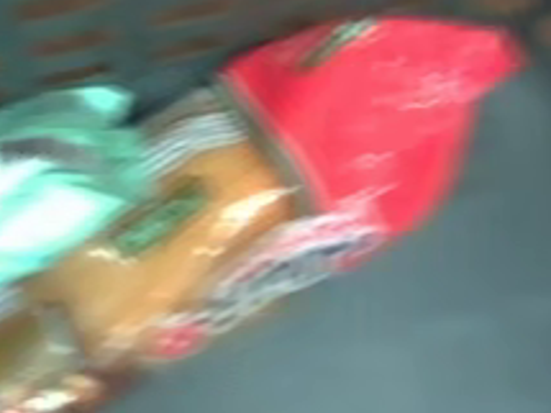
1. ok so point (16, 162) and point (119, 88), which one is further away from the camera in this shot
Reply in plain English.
Point (119, 88), by depth.
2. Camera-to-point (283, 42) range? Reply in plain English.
Roughly 25.4 cm from the viewpoint.
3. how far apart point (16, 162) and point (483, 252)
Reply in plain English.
Straight line: 16.0 cm.
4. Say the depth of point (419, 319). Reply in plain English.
Depth: 28.8 cm.
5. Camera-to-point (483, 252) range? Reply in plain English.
29.4 cm.
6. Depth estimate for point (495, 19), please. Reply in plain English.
That's 29.9 cm.
